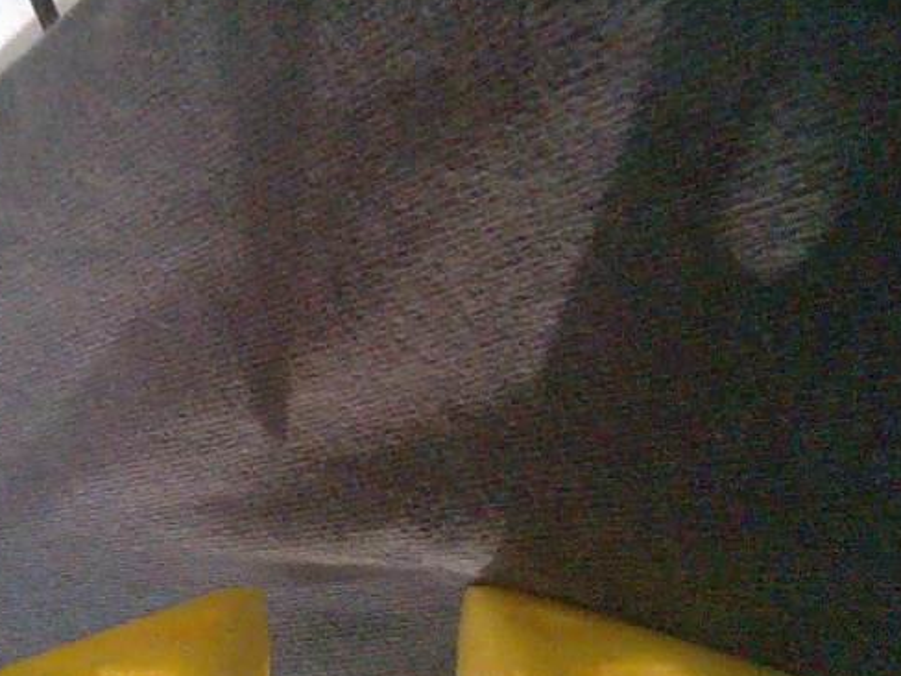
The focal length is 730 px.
Across and up/down, how far is the grey cloth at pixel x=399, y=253 from where the TCP is pointing?
a. right: 0.2cm / down: 4.8cm b. right: 0.2cm / up: 4.8cm
b
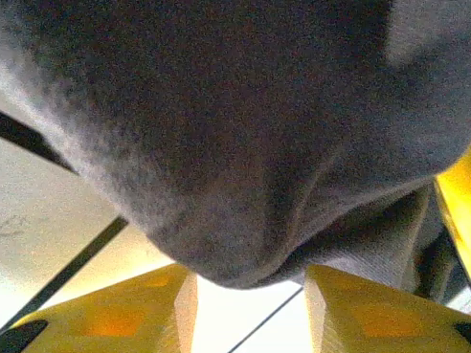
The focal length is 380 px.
Across and up/down, how far is the cloth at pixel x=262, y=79 from where the TCP is pointing?
a. right: 0.2cm / up: 5.1cm b. right: 0.2cm / down: 5.1cm
a
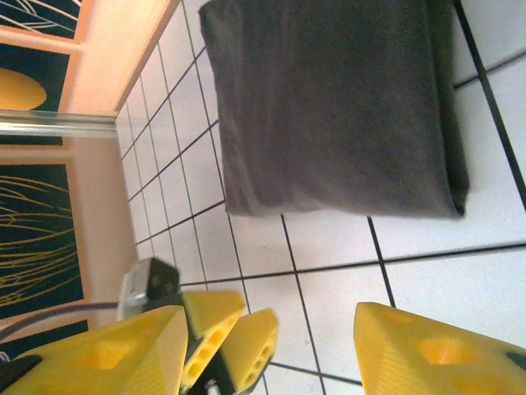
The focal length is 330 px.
Across and up/down, how far is the grey cloth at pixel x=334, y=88 from where the TCP is pointing?
a. left: 4.8cm / down: 4.1cm b. left: 4.8cm / up: 4.1cm c. right: 4.8cm / up: 4.1cm d. right: 4.8cm / down: 4.1cm
c
